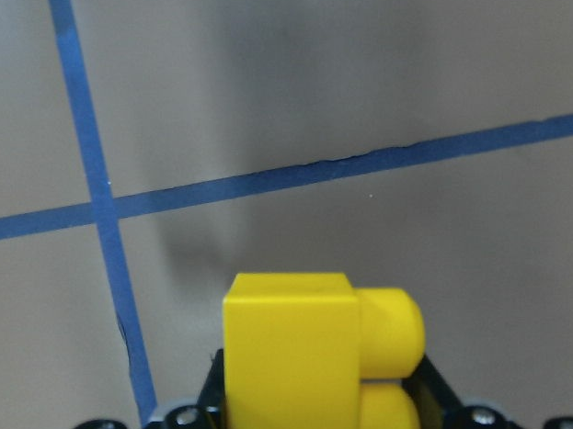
what is distance of point (140,321) to the camera
[A] 5.4 centimetres
[B] 22.5 centimetres
[C] 11.1 centimetres
[D] 45.9 centimetres
[B] 22.5 centimetres
Check whether the distance from the camera to point (304,152) is below 14 centimetres.
[A] No
[B] Yes
[A] No
Find the real distance, not the image one, between point (197,226) and point (304,152).
[A] 6.6 centimetres
[B] 11.6 centimetres
[A] 6.6 centimetres
From the camera, how far is point (127,133)?
[A] 33.4 centimetres
[B] 21.5 centimetres
[C] 13.8 centimetres
[B] 21.5 centimetres
Measure the straight-line distance from point (127,133) to point (140,321).
[A] 19.0 centimetres
[B] 9.6 centimetres
[B] 9.6 centimetres
please estimate depth for point (463,86)
[A] 33.0 centimetres
[B] 20.9 centimetres
[C] 13.2 centimetres
[B] 20.9 centimetres
What's the z-distance of point (52,324) from the camera?
[A] 13.6 centimetres
[B] 37.9 centimetres
[C] 63.2 centimetres
[D] 22.7 centimetres
[D] 22.7 centimetres
What's the camera depth reading for point (197,226)?
[A] 22.0 centimetres
[B] 13.1 centimetres
[A] 22.0 centimetres
